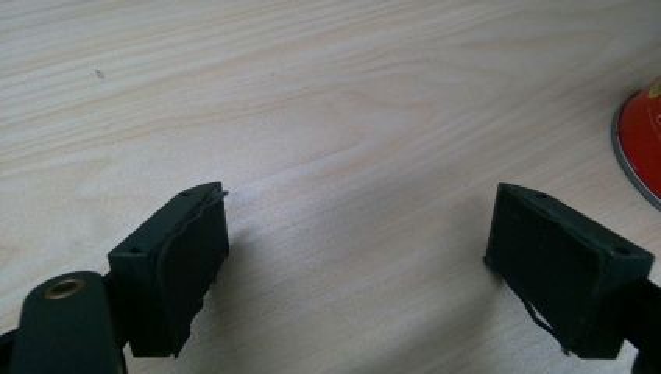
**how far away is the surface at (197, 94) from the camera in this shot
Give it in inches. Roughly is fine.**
Roughly 5 in.

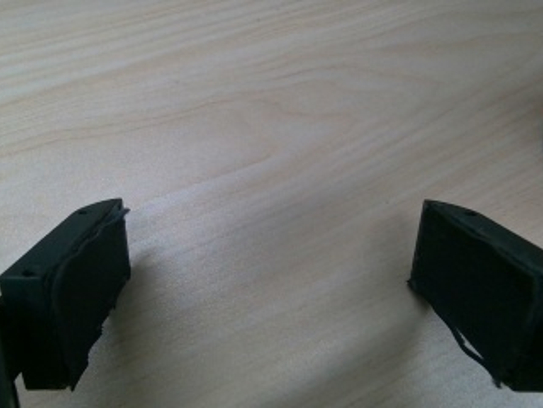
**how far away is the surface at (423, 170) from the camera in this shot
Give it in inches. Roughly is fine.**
Roughly 5 in.

